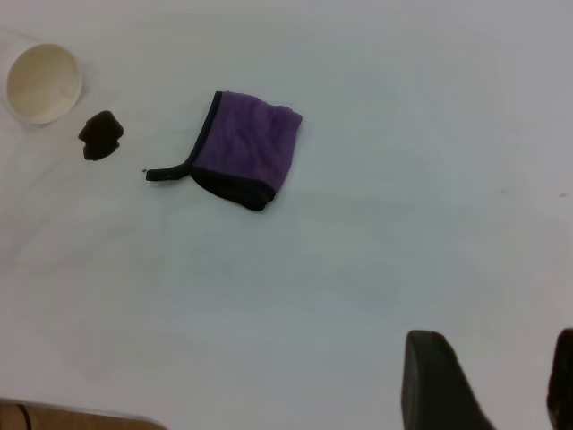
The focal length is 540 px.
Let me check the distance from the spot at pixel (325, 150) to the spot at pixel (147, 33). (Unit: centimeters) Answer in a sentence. The segment joining the spot at pixel (325, 150) and the spot at pixel (147, 33) has a length of 28 centimeters.
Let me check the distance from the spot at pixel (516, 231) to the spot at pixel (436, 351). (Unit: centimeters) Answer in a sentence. The segment joining the spot at pixel (516, 231) and the spot at pixel (436, 351) has a length of 48 centimeters.
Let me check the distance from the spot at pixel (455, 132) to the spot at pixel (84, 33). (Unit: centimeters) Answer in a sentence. The segment joining the spot at pixel (455, 132) and the spot at pixel (84, 33) has a length of 47 centimeters.
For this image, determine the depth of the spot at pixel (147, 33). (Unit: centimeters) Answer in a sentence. The spot at pixel (147, 33) has a depth from the camera of 69 centimeters.
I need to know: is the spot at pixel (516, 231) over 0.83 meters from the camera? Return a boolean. False
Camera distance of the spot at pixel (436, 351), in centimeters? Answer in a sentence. The spot at pixel (436, 351) has a depth from the camera of 11 centimeters.
